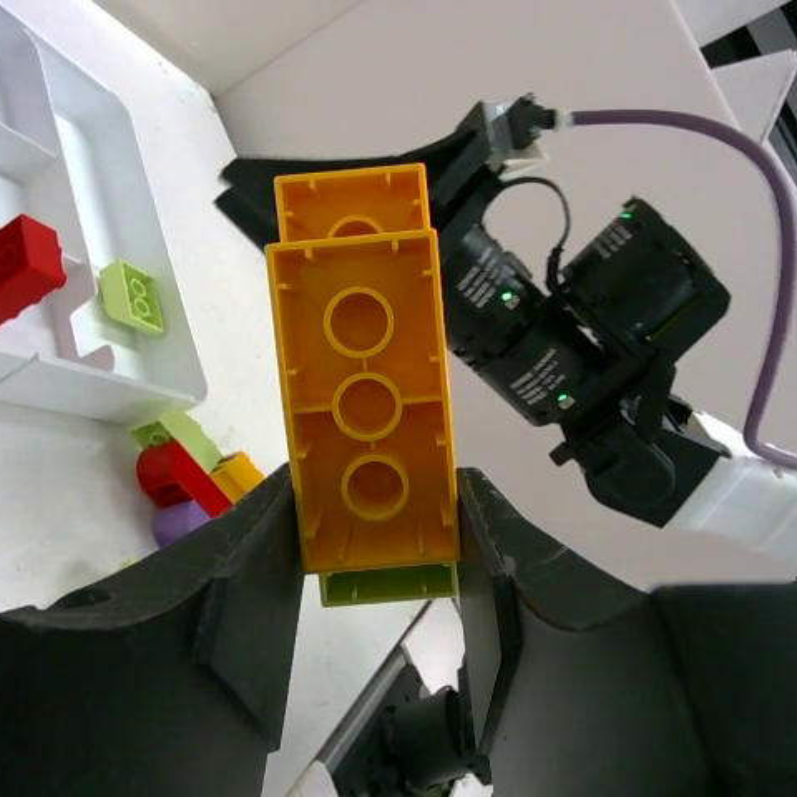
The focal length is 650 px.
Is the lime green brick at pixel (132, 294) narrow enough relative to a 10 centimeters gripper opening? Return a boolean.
true

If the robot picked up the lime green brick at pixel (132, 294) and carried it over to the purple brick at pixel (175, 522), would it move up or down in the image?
down

